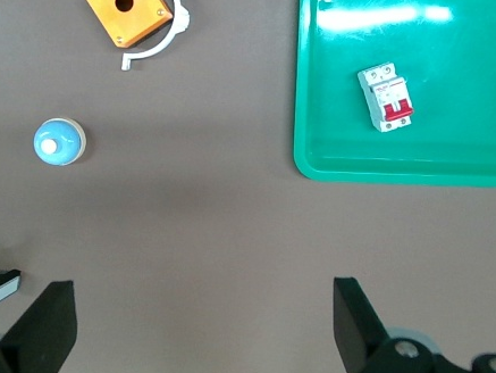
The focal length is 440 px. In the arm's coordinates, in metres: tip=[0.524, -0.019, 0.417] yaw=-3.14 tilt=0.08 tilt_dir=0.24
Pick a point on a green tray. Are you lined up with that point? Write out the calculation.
Green tray: at (322, 148)
Going straight down, the gripper lands at: (245, 129)
Error right in the image ≈ 0.101 m
Error up in the image ≈ -0.025 m
Image right, in the arm's axes = (cos(yaw), sin(yaw)) = (cos(-3.14), sin(-3.14)) = (-1.000, -0.002)
Image up, in the arm's axes = (-sin(yaw), cos(yaw)) = (0.002, -1.000)
Move = error right × image right + error up × image up = 0.101 × (-1.000, -0.002) + (-0.025) × (0.002, -1.000) = (-0.101, 0.025) m
Goal = tip + move = (0.524, -0.019) + (-0.101, 0.025) = (0.423, 0.006) m
Distance to move = √((-0.101)² + 0.025²) = 0.104 m
Lined up (within 0.02 m)? 0.104 ≥ 0.02, so no
